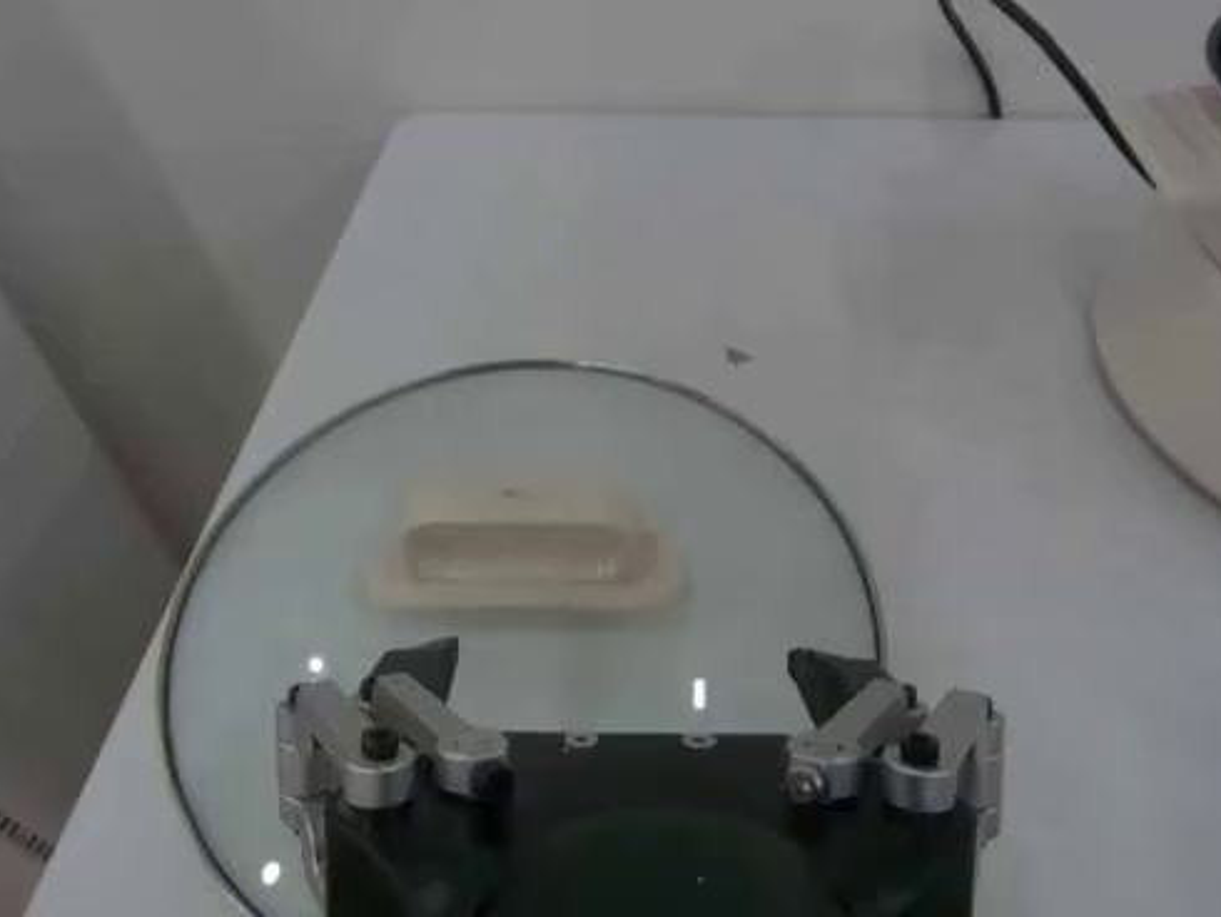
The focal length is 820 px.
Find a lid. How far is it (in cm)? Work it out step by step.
Pixel: (696, 514)
Opposite edges: (163, 724), (814, 478)
Size in pixels = sqrt((814 - 163)**2 + (724 - 478)**2) = 696 px
Actual size ~ 28.5 cm
Distance from the camera = focal length * actual size / size in pixels = 820 * 28.5 / 696 = 33.6 cm
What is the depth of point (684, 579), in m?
0.342
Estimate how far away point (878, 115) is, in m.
0.625
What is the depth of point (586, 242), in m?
0.516
